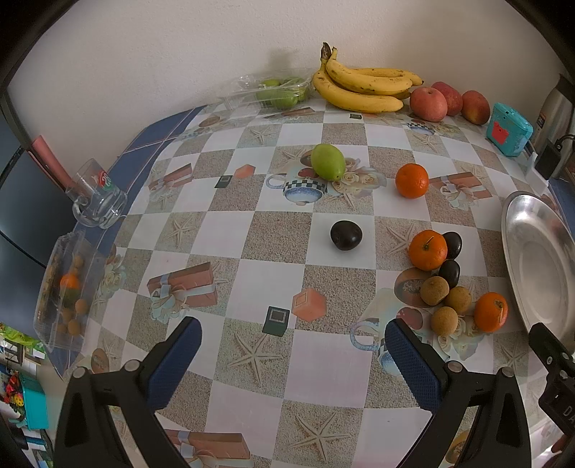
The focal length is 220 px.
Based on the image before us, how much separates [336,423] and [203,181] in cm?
33.1

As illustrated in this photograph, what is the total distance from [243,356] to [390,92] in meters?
0.440

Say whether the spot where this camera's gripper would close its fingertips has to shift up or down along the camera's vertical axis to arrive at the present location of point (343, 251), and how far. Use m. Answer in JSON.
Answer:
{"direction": "up", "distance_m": 0.037}

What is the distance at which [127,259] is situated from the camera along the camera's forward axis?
0.254 m

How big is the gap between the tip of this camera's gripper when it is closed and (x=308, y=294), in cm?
6.4

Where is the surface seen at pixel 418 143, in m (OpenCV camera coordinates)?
(0.192, -0.166, 0.263)

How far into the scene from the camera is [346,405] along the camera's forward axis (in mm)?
143

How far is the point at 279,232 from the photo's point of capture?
22.9 centimetres

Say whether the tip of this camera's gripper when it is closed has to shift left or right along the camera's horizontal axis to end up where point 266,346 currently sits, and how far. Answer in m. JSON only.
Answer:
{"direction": "left", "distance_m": 0.021}

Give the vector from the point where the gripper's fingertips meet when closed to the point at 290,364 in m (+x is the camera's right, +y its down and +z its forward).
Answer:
(-0.001, 0.057, 0.036)

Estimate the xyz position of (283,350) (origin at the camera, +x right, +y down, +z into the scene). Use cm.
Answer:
(-0.7, 8.1, 17.3)

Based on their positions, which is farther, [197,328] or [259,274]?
[259,274]

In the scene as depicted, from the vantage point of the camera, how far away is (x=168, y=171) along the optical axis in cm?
32.5

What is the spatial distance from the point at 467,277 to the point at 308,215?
0.600ft

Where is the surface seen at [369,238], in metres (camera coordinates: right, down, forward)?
(0.078, -0.015, 0.209)

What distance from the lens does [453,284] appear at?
0.512 ft

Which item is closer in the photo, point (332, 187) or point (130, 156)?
point (332, 187)

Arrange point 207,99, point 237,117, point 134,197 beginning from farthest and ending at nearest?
point 207,99
point 237,117
point 134,197

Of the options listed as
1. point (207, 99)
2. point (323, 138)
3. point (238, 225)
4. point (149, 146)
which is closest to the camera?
point (238, 225)

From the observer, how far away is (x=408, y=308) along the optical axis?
171mm

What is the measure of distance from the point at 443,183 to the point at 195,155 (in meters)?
0.381

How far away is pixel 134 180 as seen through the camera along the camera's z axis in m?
0.350

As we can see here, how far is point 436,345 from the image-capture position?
0.150 metres

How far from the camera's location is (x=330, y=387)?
0.152m

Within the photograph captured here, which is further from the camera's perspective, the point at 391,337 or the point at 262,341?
the point at 262,341

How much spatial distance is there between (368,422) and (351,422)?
0.047 feet

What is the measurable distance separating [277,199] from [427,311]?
19.8 cm
